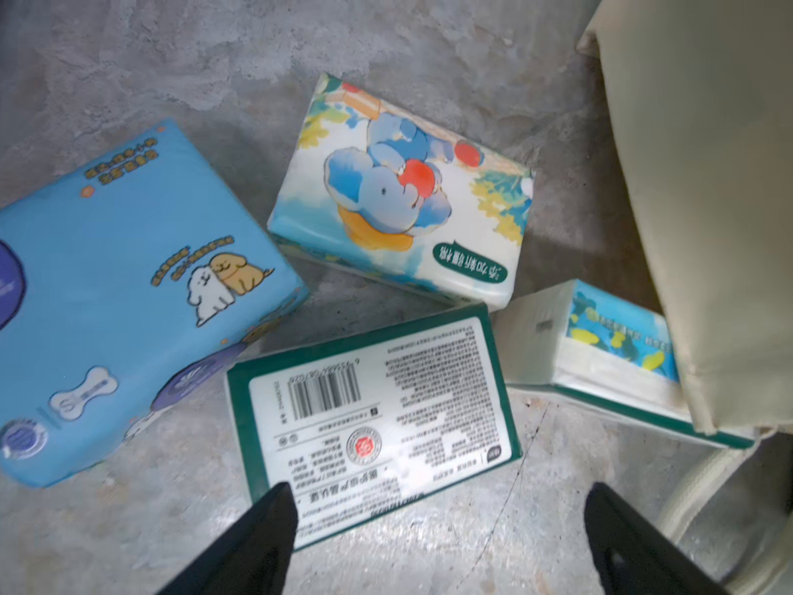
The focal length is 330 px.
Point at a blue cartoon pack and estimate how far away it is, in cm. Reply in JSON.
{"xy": [402, 203], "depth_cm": 18.4}
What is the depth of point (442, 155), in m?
0.193
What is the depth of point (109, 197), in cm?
15.0
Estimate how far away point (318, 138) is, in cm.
17.7
